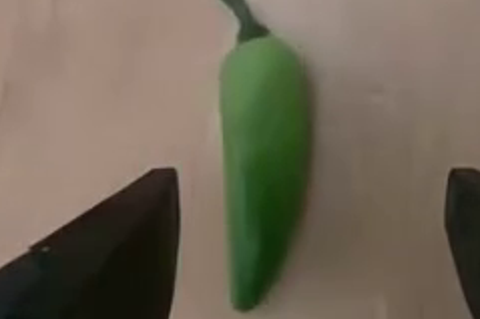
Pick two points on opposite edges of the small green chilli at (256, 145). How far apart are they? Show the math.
Real span ≈ 1.8 cm
Edge pixels: (223, 147), (311, 143)
Span in pixels = √((311 - 223)² + (147 - 143)²) = 88 px
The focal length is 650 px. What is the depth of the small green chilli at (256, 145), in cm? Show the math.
Distance = focal length · real span / span in pixels = 650 · 1.8 / 88 = 13.3 cm
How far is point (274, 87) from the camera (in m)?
0.129
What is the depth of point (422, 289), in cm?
12.9
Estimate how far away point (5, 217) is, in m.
0.145
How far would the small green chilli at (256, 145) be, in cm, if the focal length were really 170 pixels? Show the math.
Distance = focal length · real span / span in pixels = 170 · 1.8 / 88 = 3.5 cm
